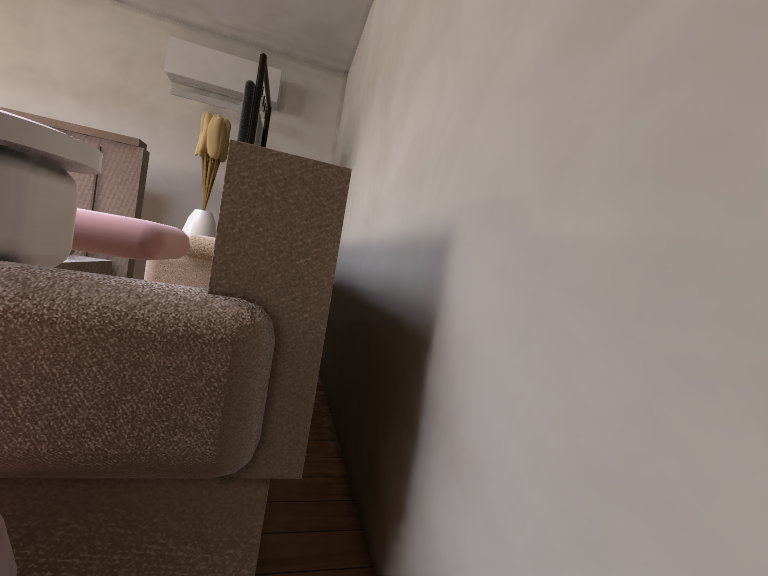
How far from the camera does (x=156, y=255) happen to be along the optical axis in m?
1.155

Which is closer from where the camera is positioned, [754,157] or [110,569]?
[754,157]

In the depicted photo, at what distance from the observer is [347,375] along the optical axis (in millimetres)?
1576

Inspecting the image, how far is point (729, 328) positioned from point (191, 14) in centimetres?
425.8

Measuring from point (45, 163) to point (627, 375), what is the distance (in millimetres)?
987

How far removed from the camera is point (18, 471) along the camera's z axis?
0.553m

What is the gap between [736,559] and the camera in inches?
10.06

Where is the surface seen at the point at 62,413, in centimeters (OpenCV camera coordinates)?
(-49.4, 19.3, 55.2)

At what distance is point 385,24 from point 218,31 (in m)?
2.264

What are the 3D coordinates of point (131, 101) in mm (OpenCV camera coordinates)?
(-2285, -1687, 3248)

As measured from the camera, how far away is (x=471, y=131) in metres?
0.764

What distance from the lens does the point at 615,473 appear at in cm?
35.0

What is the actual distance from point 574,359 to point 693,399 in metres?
0.126

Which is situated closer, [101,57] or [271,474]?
[271,474]

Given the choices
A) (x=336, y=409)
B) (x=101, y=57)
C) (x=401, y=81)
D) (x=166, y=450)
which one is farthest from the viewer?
(x=101, y=57)

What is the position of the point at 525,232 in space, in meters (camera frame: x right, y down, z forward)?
(0.212, -0.083, 0.538)

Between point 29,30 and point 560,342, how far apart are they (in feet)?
15.315

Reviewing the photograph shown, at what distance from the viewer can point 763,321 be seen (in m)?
0.261

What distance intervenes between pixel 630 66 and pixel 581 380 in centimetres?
35.7

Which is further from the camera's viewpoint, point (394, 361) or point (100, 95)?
point (100, 95)

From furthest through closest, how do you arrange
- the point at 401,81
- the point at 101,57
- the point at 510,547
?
the point at 101,57 → the point at 401,81 → the point at 510,547

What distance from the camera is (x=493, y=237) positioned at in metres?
0.620

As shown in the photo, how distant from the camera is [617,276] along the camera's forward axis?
0.380m
